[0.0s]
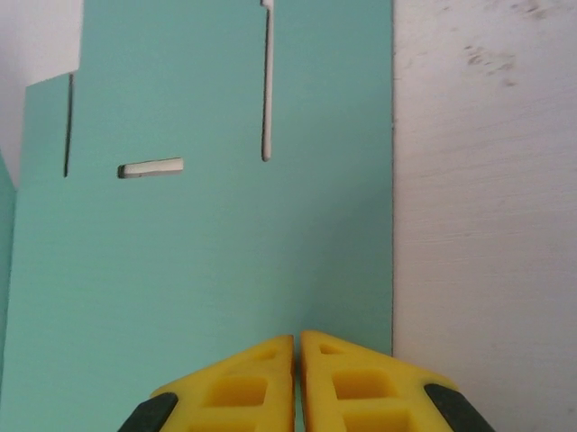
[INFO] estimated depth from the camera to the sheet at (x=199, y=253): 0.11m
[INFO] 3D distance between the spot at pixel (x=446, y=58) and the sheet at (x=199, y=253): 0.09m
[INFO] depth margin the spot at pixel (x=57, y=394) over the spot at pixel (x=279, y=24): 0.04m
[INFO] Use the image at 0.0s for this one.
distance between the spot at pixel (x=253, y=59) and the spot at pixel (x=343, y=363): 0.09m
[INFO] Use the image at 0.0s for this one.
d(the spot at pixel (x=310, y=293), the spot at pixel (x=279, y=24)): 0.08m
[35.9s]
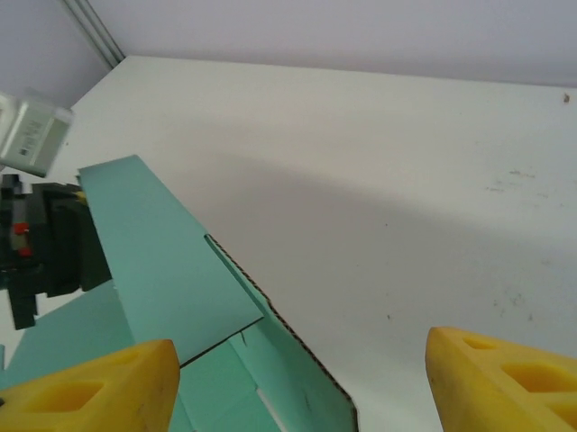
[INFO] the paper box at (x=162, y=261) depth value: 0.16m
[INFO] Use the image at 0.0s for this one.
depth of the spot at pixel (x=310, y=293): 0.09m
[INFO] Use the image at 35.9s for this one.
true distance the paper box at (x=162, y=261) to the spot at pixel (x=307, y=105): 0.38m
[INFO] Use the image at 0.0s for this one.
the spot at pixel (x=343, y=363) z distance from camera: 0.07m
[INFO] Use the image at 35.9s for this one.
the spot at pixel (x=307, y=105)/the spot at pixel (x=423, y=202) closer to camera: the spot at pixel (x=423, y=202)
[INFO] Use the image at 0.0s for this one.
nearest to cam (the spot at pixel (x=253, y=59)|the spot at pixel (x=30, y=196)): the spot at pixel (x=253, y=59)
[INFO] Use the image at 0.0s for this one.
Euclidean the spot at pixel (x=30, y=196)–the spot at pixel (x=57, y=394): 0.09m
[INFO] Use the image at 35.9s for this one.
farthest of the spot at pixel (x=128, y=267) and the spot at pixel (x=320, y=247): the spot at pixel (x=320, y=247)
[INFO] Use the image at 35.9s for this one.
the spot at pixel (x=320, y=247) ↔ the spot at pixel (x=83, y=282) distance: 0.21m
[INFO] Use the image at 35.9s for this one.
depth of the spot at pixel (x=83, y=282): 0.22m
